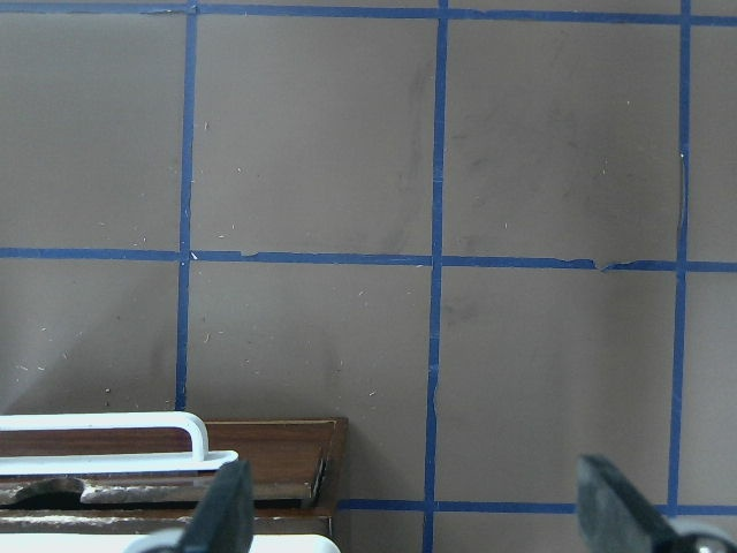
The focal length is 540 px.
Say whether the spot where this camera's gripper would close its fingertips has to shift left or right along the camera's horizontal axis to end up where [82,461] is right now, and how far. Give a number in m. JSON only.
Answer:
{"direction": "left", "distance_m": 0.217}

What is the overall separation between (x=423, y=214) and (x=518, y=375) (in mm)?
180

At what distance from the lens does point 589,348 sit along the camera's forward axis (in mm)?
517

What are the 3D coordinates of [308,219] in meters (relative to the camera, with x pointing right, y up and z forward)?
(-0.060, 0.057, 0.517)

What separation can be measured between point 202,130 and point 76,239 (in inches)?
6.32

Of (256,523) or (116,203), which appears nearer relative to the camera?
(256,523)

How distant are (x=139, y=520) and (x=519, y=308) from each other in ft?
1.198

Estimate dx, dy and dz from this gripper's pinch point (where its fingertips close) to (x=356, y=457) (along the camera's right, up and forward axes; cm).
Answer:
(-2.5, -11.7, 35.8)

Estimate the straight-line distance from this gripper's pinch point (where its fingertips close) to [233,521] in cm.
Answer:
5.6

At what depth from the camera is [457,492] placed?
0.519 meters

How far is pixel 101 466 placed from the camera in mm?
368

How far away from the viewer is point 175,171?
516 mm

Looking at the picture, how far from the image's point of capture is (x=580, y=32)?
20.24 inches

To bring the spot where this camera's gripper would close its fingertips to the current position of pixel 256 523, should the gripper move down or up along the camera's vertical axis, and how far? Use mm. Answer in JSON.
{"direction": "down", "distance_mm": 83}

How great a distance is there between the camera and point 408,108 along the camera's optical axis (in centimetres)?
51.5

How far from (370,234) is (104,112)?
11.14 inches

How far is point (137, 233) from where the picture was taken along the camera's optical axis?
0.517 meters

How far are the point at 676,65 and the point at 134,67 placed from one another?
524 mm

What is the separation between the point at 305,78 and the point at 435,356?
296 millimetres

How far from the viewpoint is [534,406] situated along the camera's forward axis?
518 millimetres

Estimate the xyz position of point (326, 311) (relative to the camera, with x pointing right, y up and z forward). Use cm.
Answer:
(-4.2, -3.2, 51.8)

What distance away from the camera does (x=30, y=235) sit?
0.516 metres

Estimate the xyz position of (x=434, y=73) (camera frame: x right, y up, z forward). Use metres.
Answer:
(0.062, 0.197, 0.515)
